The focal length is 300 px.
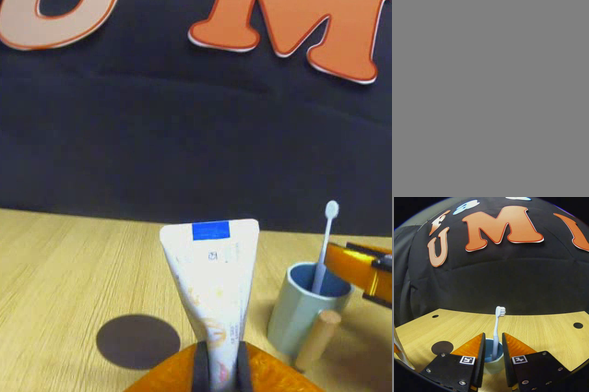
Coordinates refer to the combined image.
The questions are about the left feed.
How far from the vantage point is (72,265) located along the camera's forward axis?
40.1cm

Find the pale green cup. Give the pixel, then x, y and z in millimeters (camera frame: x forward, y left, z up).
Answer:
(301, 319), at (249, -100, -135)

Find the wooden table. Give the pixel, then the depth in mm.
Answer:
[2,313], 269 mm

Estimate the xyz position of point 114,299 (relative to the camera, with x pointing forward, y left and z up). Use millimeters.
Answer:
(340, 104, -145)

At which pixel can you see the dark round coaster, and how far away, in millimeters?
[138, 340], 276 millimeters

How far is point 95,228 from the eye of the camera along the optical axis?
1.735 ft

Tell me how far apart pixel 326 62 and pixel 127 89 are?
0.363 m

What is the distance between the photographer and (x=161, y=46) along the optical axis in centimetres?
44.7

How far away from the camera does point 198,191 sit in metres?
0.571

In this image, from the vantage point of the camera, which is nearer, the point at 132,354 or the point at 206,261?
the point at 206,261

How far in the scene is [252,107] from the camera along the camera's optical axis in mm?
502

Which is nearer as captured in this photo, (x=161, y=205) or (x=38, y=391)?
(x=38, y=391)

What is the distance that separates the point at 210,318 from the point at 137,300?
0.260 m

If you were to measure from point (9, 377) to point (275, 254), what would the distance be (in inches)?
18.36

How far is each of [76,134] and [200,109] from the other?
0.761 ft

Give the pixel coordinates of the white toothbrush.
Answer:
[322, 243]

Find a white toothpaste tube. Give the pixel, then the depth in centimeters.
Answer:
[212, 285], 11.7 centimeters

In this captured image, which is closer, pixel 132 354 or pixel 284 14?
pixel 132 354

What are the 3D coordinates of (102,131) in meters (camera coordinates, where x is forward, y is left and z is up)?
(0.509, 0.172, 0.134)

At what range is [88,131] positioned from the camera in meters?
0.508

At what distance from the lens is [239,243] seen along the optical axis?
12.0 cm

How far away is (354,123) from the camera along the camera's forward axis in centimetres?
50.9
